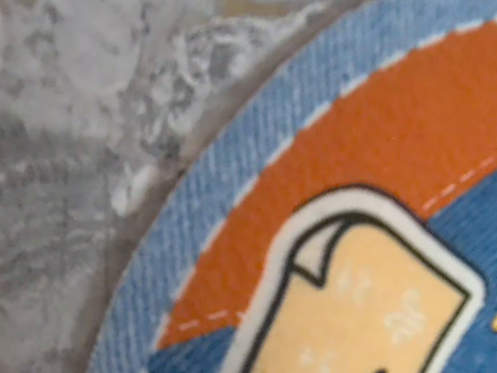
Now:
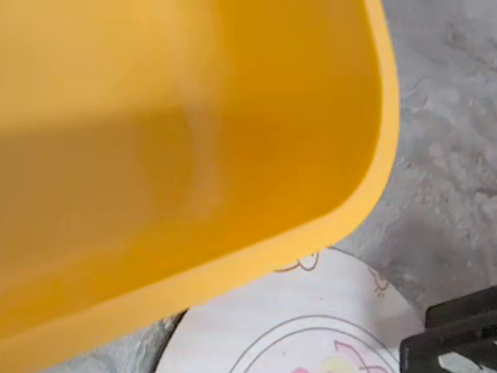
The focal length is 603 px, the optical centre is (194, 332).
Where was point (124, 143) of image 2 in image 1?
out of view
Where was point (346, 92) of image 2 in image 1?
out of view
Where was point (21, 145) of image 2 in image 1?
out of view
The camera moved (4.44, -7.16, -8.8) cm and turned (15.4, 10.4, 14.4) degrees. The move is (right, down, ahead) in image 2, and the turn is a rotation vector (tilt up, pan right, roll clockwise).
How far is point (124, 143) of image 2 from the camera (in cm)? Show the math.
Same point in image 1: out of view, so can't triangulate
Depth ≈ 20.5 cm
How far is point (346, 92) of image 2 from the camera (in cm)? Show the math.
Same point in image 1: out of view, so can't triangulate
Depth ≈ 18.4 cm
